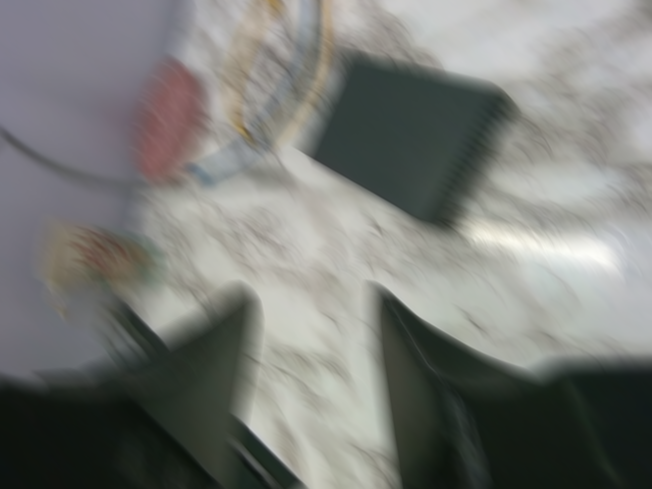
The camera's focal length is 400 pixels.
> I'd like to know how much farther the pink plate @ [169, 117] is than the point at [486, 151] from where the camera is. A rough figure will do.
Around 37 cm.
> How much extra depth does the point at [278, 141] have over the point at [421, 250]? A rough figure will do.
Around 15 cm.
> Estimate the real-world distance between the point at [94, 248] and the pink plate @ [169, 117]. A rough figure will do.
Around 24 cm.
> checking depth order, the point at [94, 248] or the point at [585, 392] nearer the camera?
The point at [585, 392].
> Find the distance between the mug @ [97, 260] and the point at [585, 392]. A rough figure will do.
Around 63 cm.
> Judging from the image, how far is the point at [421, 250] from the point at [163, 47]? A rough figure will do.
Around 65 cm.
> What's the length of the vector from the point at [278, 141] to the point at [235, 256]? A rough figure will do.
Around 14 cm.
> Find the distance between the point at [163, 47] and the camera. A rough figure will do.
Around 70 cm.
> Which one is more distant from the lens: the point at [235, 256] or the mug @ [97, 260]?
The mug @ [97, 260].
